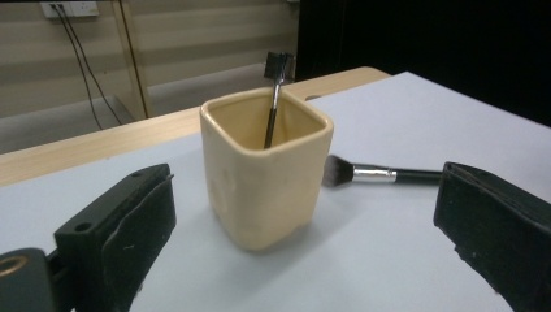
estimated width of the cup (millimeters): 96
the brush depth value (millimeters): 314
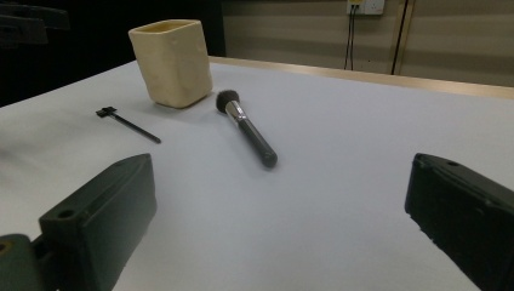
the cup depth value (millimeters): 347
